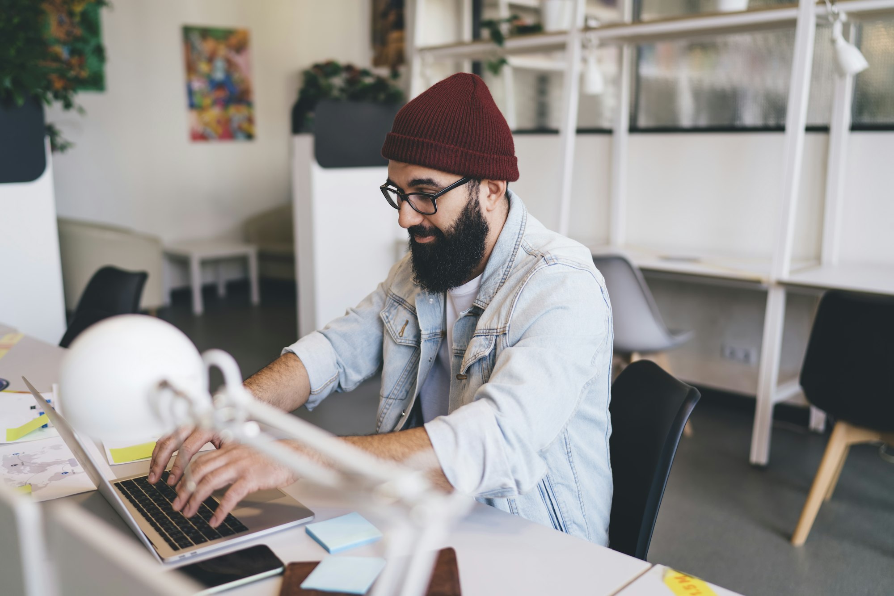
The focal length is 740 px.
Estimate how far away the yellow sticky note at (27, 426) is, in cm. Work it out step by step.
Edges: (5, 437), (48, 419)
Actual size ≈ 9.1 cm
Size in the image = sqrt((48 - 5)^2 + (437 - 419)^2) = 47 px
Depth = focal length * actual size / size in the image = 740 * 9.1 / 47 = 143.3 cm
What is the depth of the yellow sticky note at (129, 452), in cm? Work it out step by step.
Edges: (108, 452), (155, 445)
Actual size ≈ 8.5 cm
Size in the image = sqrt((155 - 108)^2 + (452 - 445)^2) = 48 px
Depth = focal length * actual size / size in the image = 740 * 8.5 / 48 = 131.0 cm
